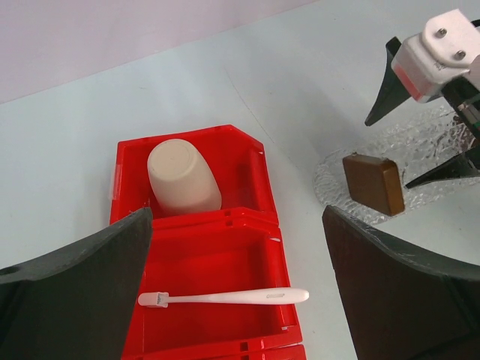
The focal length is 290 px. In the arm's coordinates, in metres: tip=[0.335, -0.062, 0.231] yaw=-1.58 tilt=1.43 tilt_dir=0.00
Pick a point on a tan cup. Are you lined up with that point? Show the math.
Tan cup: pixel (182, 180)
Where the gripper would land if lowered vertically: (256, 295)
Error right in the image ≈ -0.074 m
Error up in the image ≈ 0.105 m
Image right, in the arm's axes = (cos(yaw), sin(yaw)) = (cos(-1.58), sin(-1.58)) = (-0.009, -1.000)
Image up, in the arm's axes = (-sin(yaw), cos(yaw)) = (1.000, -0.009)
Move = error right · image right + error up · image up = -0.074 · (-0.009, -1.000) + 0.105 · (1.000, -0.009) = (0.106, 0.073) m
New position = tip + move = (0.335, -0.062) + (0.106, 0.073) = (0.441, 0.011) m
Length of the move = √(0.106² + 0.073²) = 0.129 m
Lined up (within 0.02 m)? 0.129 ≥ 0.02, so no
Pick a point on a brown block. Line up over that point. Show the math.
Brown block: pixel (372, 176)
Where the gripper would land if lowered vertically: (256, 295)
Error right in the image ≈ 0.134 m
Error up in the image ≈ 0.108 m
Image right, in the arm's axes = (cos(yaw), sin(yaw)) = (cos(-1.58), sin(-1.58)) = (-0.009, -1.000)
Image up, in the arm's axes = (-sin(yaw), cos(yaw)) = (1.000, -0.009)
Move = error right · image right + error up · image up = 0.134 · (-0.009, -1.000) + 0.108 · (1.000, -0.009) = (0.107, -0.135) m
New position = tip + move = (0.335, -0.062) + (0.107, -0.135) = (0.442, -0.197) m
Length of the move = √(0.107² + (-0.135)²) = 0.172 m
Lined up already (within 0.02 m)? 0.172 ≥ 0.02, so no
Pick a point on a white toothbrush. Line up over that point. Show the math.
White toothbrush: pixel (277, 295)
Where the gripper would land if lowered vertically: (256, 295)
Error right in the image ≈ 0.023 m
Error up in the image ≈ -0.012 m
Image right, in the arm's axes = (cos(yaw), sin(yaw)) = (cos(-1.58), sin(-1.58)) = (-0.009, -1.000)
Image up, in the arm's axes = (-sin(yaw), cos(yaw)) = (1.000, -0.009)
Move = error right · image right + error up · image up = 0.023 · (-0.009, -1.000) + (-0.012) · (1.000, -0.009) = (-0.012, -0.023) m
New position = tip + move = (0.335, -0.062) + (-0.012, -0.023) = (0.323, -0.085) m
Length of the move = √((-0.012)² + (-0.023)²) = 0.026 m
Lined up already (within 0.02 m)? 0.026 ≥ 0.02, so no
